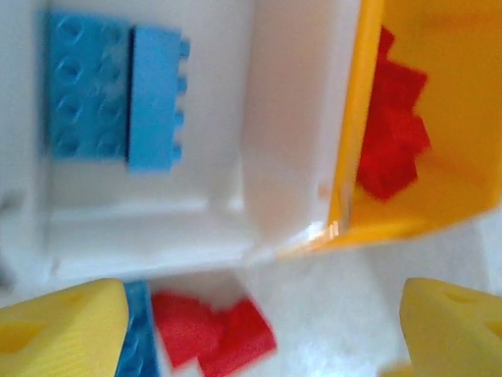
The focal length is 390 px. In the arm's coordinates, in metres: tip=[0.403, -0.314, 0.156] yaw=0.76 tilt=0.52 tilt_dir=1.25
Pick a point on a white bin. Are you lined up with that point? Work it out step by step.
White bin: at (149, 220)
Where the gripper would land: (152, 170)
Gap right in the picture ≈ -0.004 m
Gap up in the picture ≈ -0.025 m
Picture right, in the arm's axes = (cos(yaw), sin(yaw)) = (cos(0.76), sin(0.76)) = (0.725, 0.689)
Picture up, in the arm's axes = (-sin(yaw), cos(yaw)) = (-0.689, 0.725)
Move = gap right * picture right + gap up * picture up = -0.004 * (0.725, 0.689) + (-0.025) * (-0.689, 0.725) = (0.014, -0.021) m
Target = tip + move = (0.403, -0.314) + (0.014, -0.021) = (0.417, -0.335) m
Distance to move = sqrt(0.014^2 + (-0.021)^2) = 0.025 m
Lined up (within 0.02 m)? 0.025 >= 0.02, so no
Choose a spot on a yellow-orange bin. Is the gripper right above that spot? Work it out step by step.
Yellow-orange bin: at (453, 14)
Where the gripper would land: (152, 170)
Gap right in the picture ≈ 0.181 m
Gap up in the picture ≈ 0.086 m
Picture right, in the arm's axes = (cos(yaw), sin(yaw)) = (cos(0.76), sin(0.76)) = (0.725, 0.689)
Picture up, in the arm's axes = (-sin(yaw), cos(yaw)) = (-0.689, 0.725)
Move = gap right * picture right + gap up * picture up = 0.181 * (0.725, 0.689) + 0.086 * (-0.689, 0.725) = (0.072, 0.187) m
Target = tip + move = (0.403, -0.314) + (0.072, 0.187) = (0.475, -0.127) m
Distance to move = sqrt(0.072^2 + 0.187^2) = 0.200 m
Lined up (within 0.02 m)? 0.200 >= 0.02, so no
